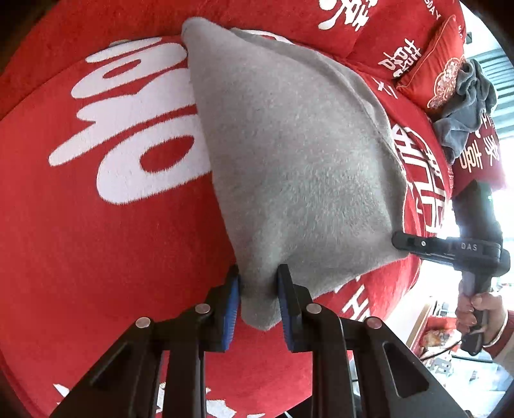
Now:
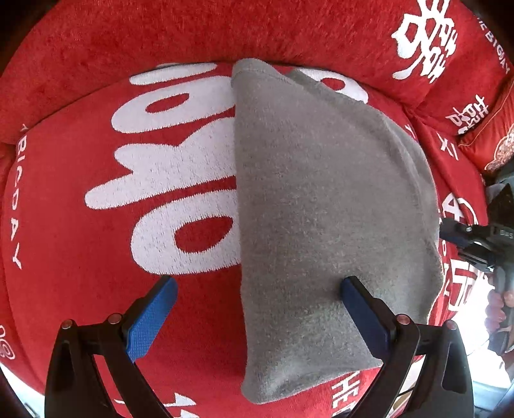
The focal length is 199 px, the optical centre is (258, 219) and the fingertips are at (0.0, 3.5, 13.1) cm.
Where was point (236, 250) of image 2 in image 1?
[202, 161]
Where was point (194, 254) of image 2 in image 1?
[160, 172]
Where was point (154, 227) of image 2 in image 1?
[118, 159]
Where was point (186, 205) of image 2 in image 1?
[148, 134]
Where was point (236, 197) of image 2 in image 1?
[194, 120]
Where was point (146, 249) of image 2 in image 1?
[112, 180]
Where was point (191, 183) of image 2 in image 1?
[151, 116]
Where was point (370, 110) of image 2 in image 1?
[303, 49]
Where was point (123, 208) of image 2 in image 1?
[87, 153]
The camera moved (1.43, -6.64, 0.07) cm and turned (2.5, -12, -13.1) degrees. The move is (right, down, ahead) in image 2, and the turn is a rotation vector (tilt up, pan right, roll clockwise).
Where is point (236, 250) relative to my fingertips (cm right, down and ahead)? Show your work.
In image 1: (202, 161)
Lens distortion: small
With the camera's turn undone = (202, 161) rotated by (-2.5, 12, 13.1) degrees = (258, 166)
Disparity in y = 166 - 250 = -84 px
Pixels from centre = 166 - 219 = -53 px
Depth = (focal length * move down - pixels from centre * move ahead) / disparity = (199 * (-6.64) - (-53) * 0.07) / (-84) = (-1321.36 - (-3.71)) / (-84) = -1317.65 / (-84) = 15.7 cm
Right of the camera = (x - centre x) * depth / focal length = (236 - 258) * 15.7 / 199 = -1.7 cm
Down from the camera = (y - centre y) * depth / focal length = (250 - 219) * 15.7 / 199 = 2.4 cm
From the fingertips = (right, down, depth) - fingertips = (-1.7, 2.4, 15.7) - (0.0, 3.5, 13.1) = (-1.7, -1.1, 2.6) cm
Is that point where the fingertips would close? no
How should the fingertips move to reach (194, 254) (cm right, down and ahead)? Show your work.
In image 1: (160, 172)
Lens distortion: too large to triangulate
Estimated depth ~ 14.2 cm
Right of the camera ~ -4.8 cm
Down from the camera ~ 2.7 cm
From the fingertips = (right, down, depth) - fingertips = (-4.8, 2.7, 14.2) - (0.0, 3.5, 13.1) = (-4.8, -0.8, 1.1) cm
Is that point where the fingertips would close? maybe
